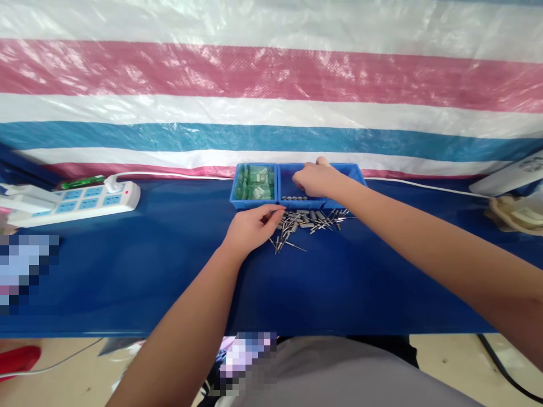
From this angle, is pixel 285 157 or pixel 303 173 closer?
pixel 303 173

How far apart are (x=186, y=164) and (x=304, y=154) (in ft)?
0.920

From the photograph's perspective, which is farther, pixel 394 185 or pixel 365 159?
pixel 394 185

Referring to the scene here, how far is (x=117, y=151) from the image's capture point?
16.31 inches

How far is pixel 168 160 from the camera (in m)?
0.415

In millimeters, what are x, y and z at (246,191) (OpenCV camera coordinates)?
(-55, -37, 405)

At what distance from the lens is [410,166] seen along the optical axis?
422mm

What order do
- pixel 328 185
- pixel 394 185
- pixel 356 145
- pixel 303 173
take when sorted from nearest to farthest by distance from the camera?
1. pixel 328 185
2. pixel 303 173
3. pixel 356 145
4. pixel 394 185

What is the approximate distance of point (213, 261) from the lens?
11.40 inches

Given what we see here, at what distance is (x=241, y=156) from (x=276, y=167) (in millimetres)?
88

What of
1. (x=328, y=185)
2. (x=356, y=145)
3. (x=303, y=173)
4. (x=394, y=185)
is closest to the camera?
(x=328, y=185)

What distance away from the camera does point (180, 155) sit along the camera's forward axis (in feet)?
1.322

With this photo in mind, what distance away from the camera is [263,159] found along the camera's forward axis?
0.421 metres

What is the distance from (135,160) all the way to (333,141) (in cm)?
45.9

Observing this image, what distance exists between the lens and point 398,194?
1.639ft

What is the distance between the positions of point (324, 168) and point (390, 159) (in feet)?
0.703

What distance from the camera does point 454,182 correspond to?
49.6 cm

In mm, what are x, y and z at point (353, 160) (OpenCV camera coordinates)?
(200, -140, 429)

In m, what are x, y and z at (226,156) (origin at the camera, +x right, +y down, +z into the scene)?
(-0.105, -0.146, 0.415)

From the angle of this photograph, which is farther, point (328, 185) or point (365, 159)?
point (365, 159)

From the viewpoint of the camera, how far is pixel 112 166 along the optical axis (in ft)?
1.499

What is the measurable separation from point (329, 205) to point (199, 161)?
330 millimetres

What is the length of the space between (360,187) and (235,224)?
0.727 ft
